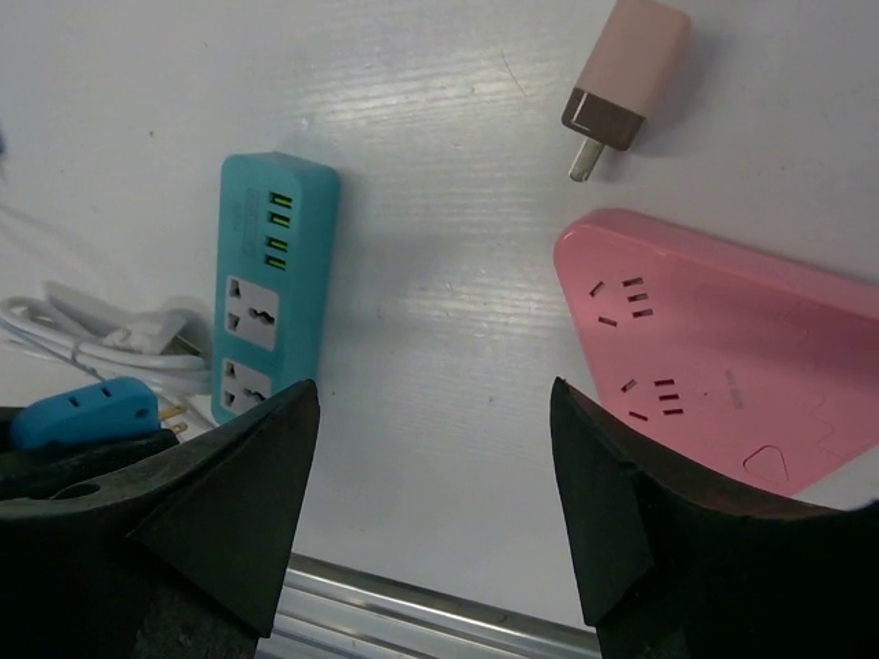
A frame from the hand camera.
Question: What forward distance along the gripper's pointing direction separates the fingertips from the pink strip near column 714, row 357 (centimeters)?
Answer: 3.5 cm.

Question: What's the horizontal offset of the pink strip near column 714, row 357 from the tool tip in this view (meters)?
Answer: 0.101 m to the right.

